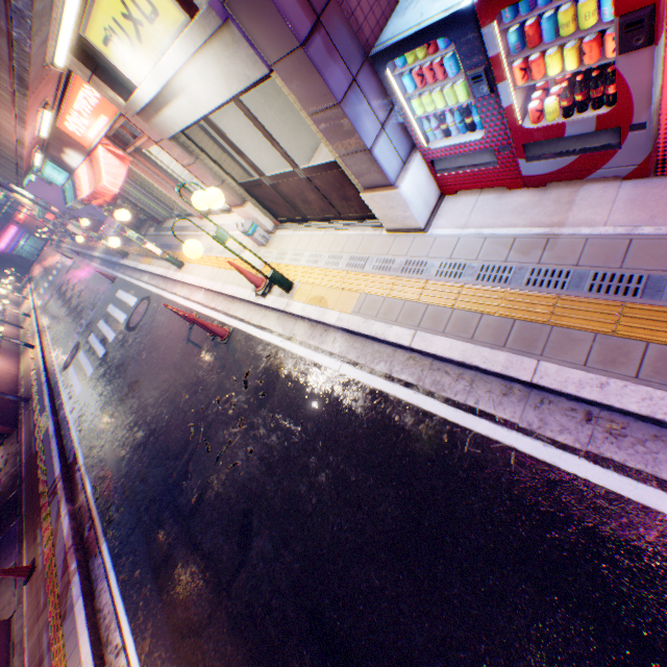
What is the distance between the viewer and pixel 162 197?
11758 millimetres

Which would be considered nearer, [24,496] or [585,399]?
[585,399]

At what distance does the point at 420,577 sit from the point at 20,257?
81.8 m

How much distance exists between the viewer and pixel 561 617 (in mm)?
2514

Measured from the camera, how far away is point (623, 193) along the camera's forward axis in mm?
3354

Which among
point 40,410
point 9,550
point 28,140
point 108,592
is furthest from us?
point 40,410

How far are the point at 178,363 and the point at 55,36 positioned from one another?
609 centimetres

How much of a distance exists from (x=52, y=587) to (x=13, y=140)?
373 inches

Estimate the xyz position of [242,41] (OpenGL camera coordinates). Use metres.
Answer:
(-0.88, 2.83, -3.23)

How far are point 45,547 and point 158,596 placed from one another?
16.2 feet

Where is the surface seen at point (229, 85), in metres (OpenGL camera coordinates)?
(-1.21, 2.88, -3.88)

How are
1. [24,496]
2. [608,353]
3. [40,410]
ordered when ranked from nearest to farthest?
[608,353] → [24,496] → [40,410]

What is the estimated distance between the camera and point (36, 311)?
95.0 feet

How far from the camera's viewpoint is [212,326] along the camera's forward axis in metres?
7.07

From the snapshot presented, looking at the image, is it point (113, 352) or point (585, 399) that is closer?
point (585, 399)

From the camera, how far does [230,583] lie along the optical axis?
447 cm

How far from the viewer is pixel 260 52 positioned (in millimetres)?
3299

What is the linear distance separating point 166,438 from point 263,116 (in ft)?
23.4

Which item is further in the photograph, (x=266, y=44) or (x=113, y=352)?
(x=113, y=352)

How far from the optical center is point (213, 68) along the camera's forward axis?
374 centimetres

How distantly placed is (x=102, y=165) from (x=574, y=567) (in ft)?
36.5

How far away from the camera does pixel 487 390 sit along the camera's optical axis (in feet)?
11.6

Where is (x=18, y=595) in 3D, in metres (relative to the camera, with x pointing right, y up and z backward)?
(-7.10, -5.90, -7.51)
